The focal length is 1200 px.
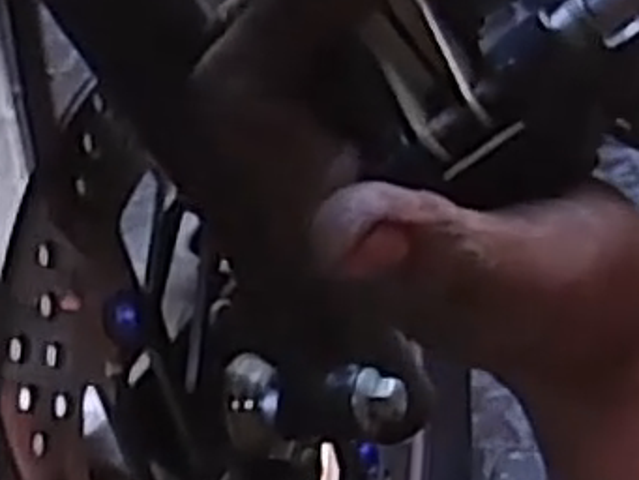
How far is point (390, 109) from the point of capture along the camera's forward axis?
262 millimetres

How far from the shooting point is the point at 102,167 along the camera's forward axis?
35.1 cm

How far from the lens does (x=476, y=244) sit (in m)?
0.236

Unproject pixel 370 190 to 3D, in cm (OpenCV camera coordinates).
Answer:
(1.0, -0.9, 22.5)

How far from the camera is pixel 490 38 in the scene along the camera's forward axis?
0.252 metres

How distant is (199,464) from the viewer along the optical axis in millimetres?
387

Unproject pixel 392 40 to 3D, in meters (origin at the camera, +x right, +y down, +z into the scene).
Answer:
(0.016, -0.044, 0.268)

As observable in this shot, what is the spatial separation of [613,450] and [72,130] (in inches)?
6.78

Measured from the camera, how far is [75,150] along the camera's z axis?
35.0 centimetres

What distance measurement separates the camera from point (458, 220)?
234 mm

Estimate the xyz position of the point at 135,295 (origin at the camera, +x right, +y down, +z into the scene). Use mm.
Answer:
(-52, 16, 358)

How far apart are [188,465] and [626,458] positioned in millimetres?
147

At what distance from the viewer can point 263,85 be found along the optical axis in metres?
0.265

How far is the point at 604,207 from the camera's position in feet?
0.856
